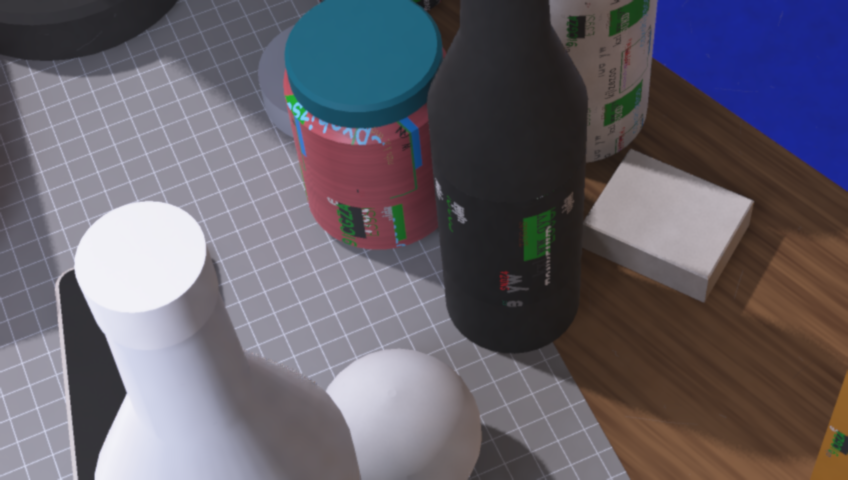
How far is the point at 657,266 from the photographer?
26.90 inches

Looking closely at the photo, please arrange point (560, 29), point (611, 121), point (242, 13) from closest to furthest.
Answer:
point (560, 29) → point (611, 121) → point (242, 13)

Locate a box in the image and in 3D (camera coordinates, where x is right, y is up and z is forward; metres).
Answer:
(667, 224), at (0.107, 0.007, 0.686)

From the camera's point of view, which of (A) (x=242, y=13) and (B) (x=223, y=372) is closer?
(B) (x=223, y=372)

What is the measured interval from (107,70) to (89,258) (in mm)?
444

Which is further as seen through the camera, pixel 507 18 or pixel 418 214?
pixel 418 214

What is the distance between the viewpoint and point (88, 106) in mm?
769

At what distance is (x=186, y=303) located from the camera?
1.151 feet

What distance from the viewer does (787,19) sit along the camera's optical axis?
1898mm

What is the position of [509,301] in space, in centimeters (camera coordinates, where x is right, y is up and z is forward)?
(3.5, -2.5, 64.1)

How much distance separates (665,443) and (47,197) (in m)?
0.312

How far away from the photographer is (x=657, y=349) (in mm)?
675

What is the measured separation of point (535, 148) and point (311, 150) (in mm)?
132

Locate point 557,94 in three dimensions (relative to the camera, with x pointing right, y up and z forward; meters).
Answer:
(0.047, 0.052, 0.553)

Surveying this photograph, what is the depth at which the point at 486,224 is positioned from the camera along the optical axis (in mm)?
596

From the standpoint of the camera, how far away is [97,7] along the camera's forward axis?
29.94 inches

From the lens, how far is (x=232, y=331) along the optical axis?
1.263 feet

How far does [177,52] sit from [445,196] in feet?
0.785
